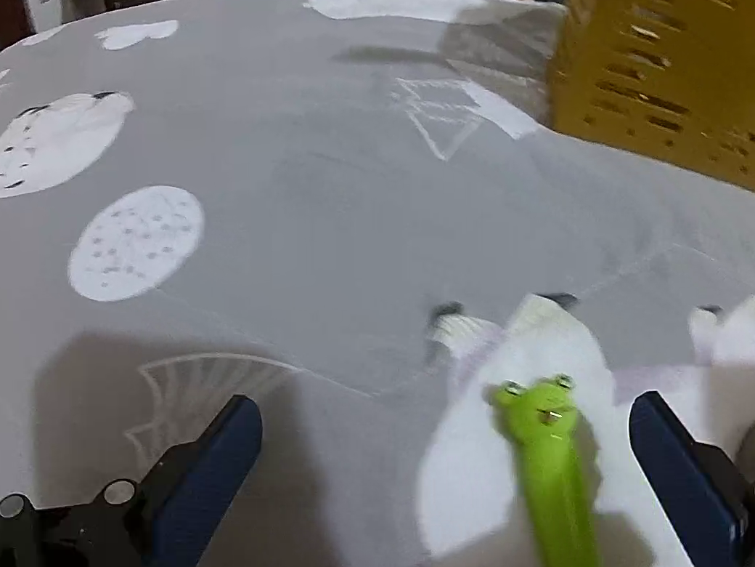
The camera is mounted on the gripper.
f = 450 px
- How far should the jaws open to grab the green frog-head handle seen at (537, 412)? (in meters)
- 0.021 m
